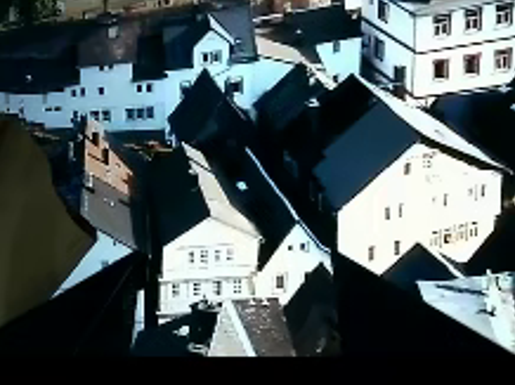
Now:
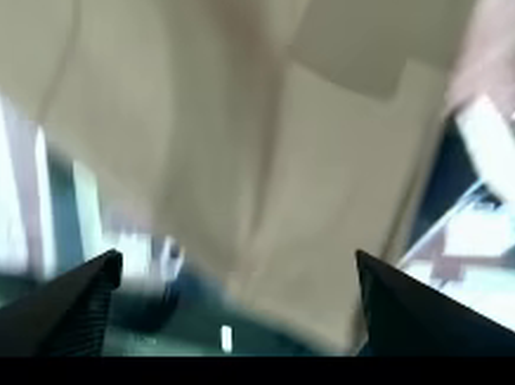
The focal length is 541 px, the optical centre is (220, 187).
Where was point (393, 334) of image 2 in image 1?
on the gripper
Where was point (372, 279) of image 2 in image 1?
on the gripper
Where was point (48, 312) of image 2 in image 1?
on the gripper
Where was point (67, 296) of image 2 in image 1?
on the gripper
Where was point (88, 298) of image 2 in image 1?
on the gripper
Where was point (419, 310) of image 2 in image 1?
on the gripper
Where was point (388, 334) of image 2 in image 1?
on the gripper
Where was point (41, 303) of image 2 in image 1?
on the gripper
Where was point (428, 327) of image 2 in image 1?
on the gripper
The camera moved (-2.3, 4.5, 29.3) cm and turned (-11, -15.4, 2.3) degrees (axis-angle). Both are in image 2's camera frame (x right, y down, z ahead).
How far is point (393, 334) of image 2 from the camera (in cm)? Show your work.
In image 1: it moves with the camera, so can't triangulate
Depth ≈ 13.8 cm
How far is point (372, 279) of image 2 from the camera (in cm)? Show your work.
In image 1: it moves with the camera, so can't triangulate
Depth ≈ 15.0 cm
